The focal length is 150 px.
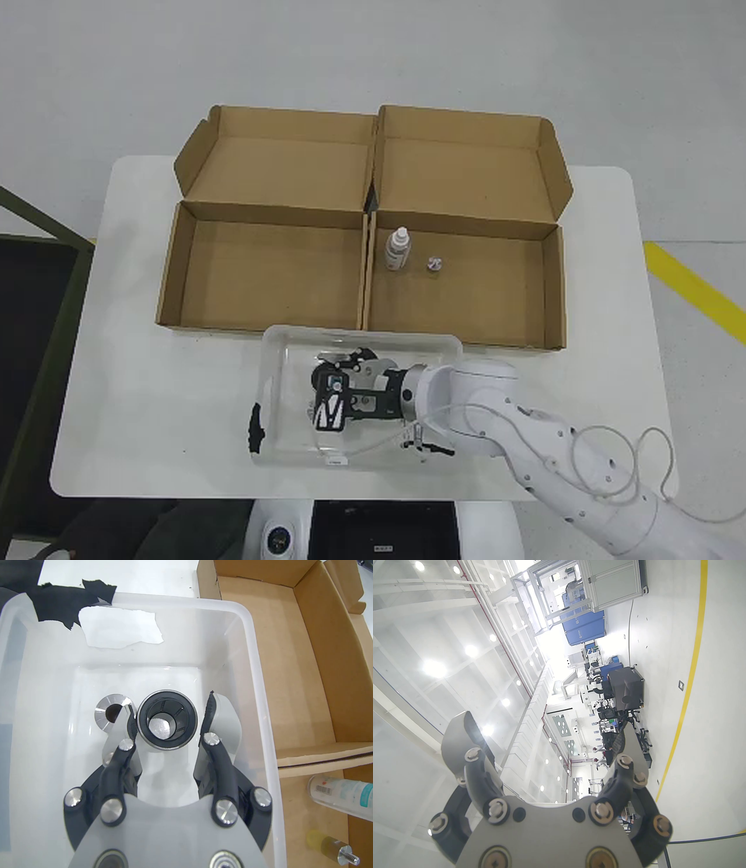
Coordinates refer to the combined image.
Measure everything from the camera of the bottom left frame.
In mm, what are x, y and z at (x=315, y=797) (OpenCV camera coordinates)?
(175, 114, 210)

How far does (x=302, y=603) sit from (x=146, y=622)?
325 millimetres

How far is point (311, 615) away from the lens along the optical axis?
26.6 centimetres

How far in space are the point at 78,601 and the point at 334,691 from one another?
0.36 metres

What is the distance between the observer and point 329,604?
23.6cm

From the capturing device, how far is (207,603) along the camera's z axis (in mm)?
124

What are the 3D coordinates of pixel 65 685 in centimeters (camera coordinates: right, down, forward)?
(-15.1, -3.6, 17.6)

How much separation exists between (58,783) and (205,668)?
226 millimetres

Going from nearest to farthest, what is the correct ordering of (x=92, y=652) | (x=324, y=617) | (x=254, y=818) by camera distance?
(x=254, y=818), (x=92, y=652), (x=324, y=617)

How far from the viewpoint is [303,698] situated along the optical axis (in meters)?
0.25

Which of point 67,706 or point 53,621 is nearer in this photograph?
point 53,621

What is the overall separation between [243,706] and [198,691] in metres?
0.09

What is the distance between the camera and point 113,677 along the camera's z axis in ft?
0.64

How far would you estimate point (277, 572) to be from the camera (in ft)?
0.84

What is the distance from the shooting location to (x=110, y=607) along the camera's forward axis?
0.11m

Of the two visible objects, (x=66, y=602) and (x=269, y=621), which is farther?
(x=269, y=621)

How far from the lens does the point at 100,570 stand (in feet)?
0.71

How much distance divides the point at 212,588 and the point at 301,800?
12.31 inches

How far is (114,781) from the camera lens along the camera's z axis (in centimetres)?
6.8

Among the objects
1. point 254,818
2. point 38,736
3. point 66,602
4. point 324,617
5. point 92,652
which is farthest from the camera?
point 324,617

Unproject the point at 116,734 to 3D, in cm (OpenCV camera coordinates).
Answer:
(-4.6, 1.4, 9.6)

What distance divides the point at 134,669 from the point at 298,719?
0.25m
